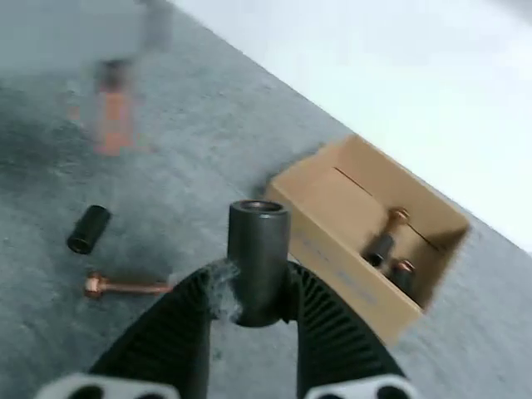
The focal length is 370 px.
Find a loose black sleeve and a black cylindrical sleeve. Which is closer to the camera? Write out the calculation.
Loose black sleeve: pixel (88, 229), depth ≈ 27.1 cm
Black cylindrical sleeve: pixel (259, 258), depth ≈ 10.4 cm
Compare the depths: 10.4 < 27.1
Closer to the camera: black cylindrical sleeve
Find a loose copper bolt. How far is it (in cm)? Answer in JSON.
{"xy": [125, 288], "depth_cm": 25.6}
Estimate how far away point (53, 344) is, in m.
0.221
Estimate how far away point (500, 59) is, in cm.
43.3
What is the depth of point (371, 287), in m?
0.289
